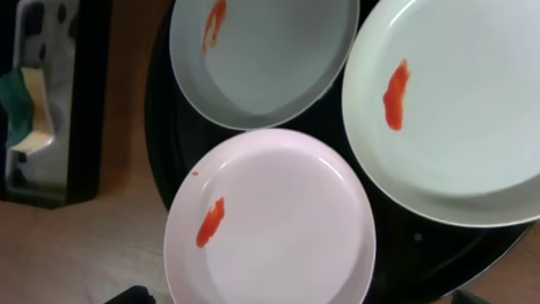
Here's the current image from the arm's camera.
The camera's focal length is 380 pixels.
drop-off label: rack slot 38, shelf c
**Depth estimate for the spot at (132, 27), please. [mm] A rough figure will do. Leave out the unit.**
444

**How far from the camera would you say the tray at (475, 257) is? [mm] A rough figure will do. Leave out the unit.**
249

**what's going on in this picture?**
three pale plates with red smears on them sit over a round black surface, with a green and yellow sponge in a dark-edged holder off to the left.

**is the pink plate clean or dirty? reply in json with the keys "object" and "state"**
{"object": "pink plate", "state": "dirty"}

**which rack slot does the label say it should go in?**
rack slot 38

